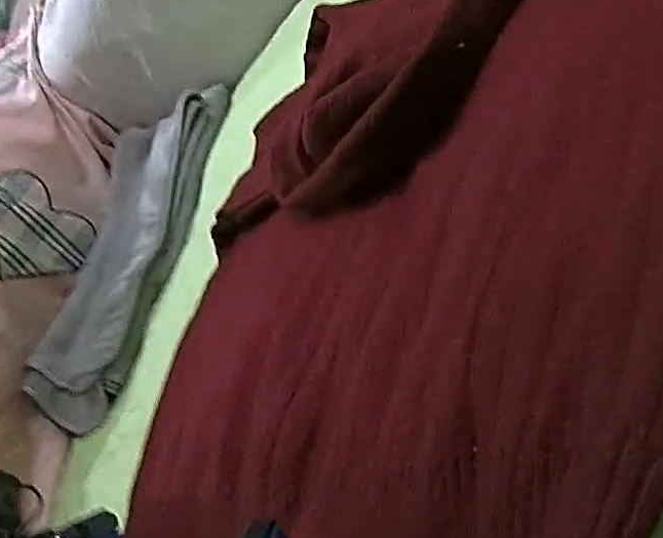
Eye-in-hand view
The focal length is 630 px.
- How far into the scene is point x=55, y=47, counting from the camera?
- 962 millimeters
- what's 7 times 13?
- 91
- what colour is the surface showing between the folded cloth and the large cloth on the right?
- light green
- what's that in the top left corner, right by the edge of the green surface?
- looks like a white pillow or cushion
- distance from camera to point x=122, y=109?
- 1013 millimeters
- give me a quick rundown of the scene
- A big dark red cloth covers most of the right side, with a bunched-up fold near the top, lying on a light green surface. To its left are a folded grey cloth, some pink fabric with a checked heart-like patch, and a puffy white item above them. A few dark objects poke in along the bottom edge.
